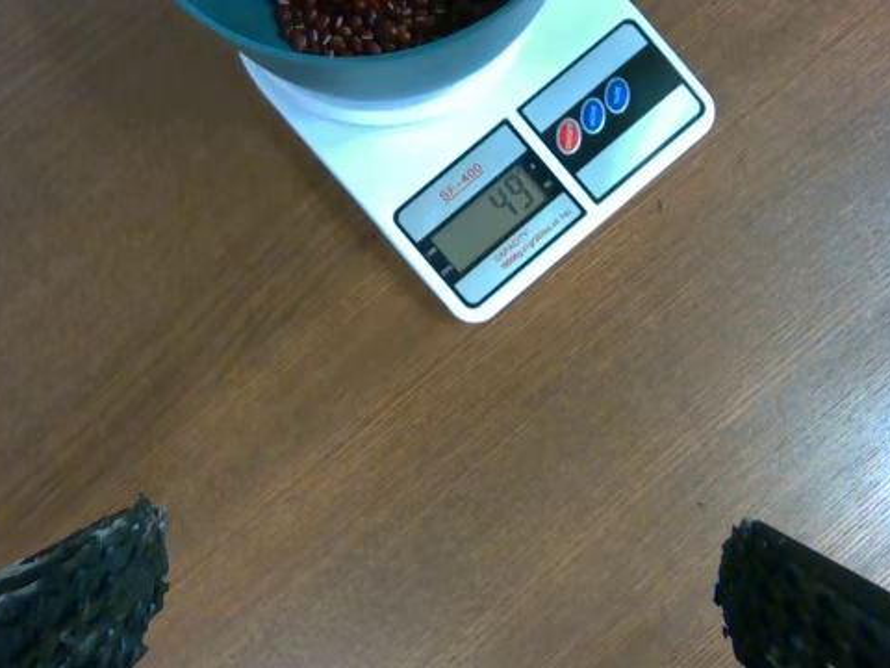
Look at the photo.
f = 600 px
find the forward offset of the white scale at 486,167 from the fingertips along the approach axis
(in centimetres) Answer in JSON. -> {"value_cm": 20.2}
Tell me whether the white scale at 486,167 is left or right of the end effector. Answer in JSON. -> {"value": "right"}
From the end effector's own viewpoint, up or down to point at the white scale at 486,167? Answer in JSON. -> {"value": "up"}
